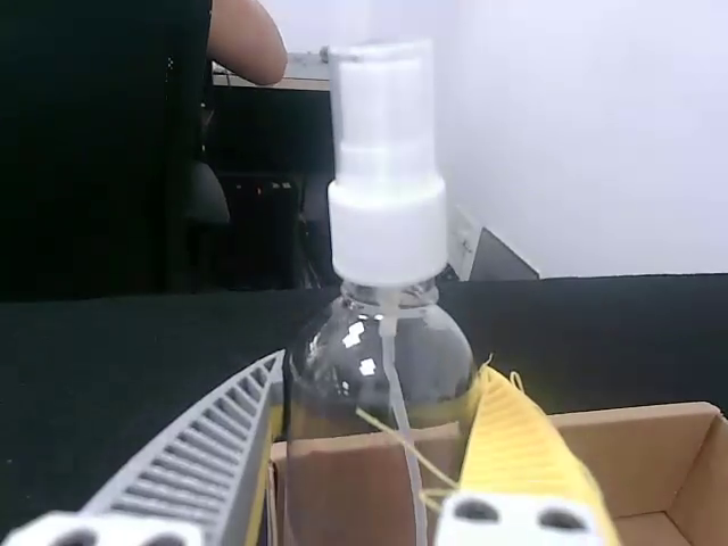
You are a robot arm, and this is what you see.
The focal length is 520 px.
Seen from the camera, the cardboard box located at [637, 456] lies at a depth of 18.9cm.
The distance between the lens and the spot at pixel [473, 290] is 35.1cm.
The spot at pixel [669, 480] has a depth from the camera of 19.7cm.
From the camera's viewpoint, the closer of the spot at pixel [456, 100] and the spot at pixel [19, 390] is the spot at pixel [19, 390].
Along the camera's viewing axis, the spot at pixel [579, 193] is 109.1cm out.
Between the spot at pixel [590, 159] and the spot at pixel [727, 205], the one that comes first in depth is the spot at pixel [727, 205].
